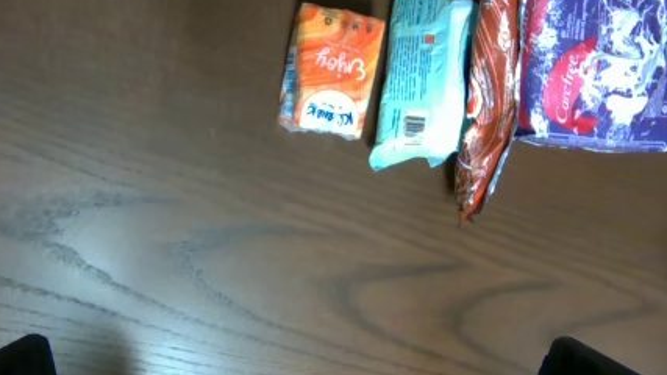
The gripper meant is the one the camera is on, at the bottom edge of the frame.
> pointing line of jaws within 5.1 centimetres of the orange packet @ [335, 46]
Yes.
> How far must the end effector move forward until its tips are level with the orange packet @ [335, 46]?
9.3 inches.
